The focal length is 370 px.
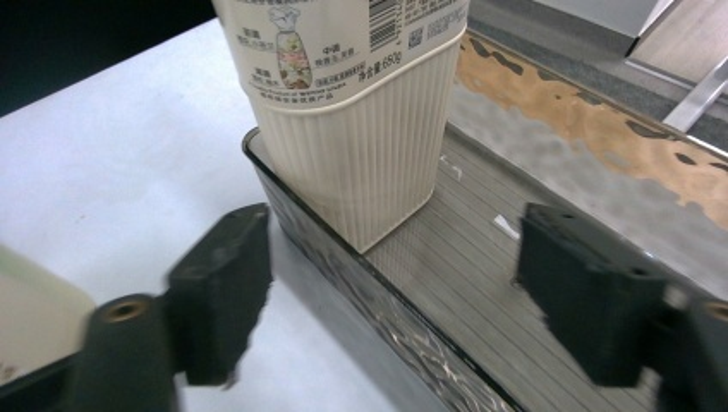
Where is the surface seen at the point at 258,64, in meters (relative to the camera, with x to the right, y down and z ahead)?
(-0.032, -0.044, 0.115)

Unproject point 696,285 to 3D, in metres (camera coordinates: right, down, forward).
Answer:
(0.185, 0.045, 0.206)

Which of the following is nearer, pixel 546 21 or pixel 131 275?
pixel 131 275

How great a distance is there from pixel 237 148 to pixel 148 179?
0.066m

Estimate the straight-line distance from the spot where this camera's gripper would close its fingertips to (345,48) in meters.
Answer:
0.056

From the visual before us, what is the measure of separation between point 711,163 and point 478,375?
0.151 metres

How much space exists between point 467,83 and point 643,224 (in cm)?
13.5

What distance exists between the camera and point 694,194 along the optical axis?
181mm

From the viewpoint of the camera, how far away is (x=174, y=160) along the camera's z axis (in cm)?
27.8

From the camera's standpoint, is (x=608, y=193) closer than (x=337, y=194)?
No

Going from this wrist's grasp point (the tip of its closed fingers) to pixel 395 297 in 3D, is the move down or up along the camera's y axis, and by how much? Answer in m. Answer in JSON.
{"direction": "down", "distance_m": 0.026}

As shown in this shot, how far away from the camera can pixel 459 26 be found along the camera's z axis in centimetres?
14.8

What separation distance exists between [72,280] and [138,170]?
0.285 ft

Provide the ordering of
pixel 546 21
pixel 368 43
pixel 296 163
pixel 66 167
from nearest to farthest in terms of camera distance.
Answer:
pixel 368 43
pixel 296 163
pixel 66 167
pixel 546 21

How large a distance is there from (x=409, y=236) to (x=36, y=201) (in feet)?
0.857

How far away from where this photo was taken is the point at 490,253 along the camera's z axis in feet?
0.732

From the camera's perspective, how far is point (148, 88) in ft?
1.077

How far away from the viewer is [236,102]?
0.312 metres

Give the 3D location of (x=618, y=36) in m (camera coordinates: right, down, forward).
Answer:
(0.923, -0.610, 1.337)

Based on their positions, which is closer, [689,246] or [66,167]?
[689,246]

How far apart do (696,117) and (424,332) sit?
4.752ft

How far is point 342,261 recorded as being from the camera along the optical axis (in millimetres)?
158

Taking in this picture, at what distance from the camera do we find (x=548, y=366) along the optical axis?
186 millimetres

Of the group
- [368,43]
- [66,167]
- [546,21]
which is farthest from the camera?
[546,21]

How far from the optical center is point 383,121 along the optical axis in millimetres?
152

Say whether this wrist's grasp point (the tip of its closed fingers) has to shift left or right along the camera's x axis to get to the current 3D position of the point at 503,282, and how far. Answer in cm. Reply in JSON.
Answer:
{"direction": "right", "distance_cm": 7.1}

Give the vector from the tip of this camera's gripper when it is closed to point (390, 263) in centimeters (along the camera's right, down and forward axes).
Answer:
(0.7, 2.8, 10.9)
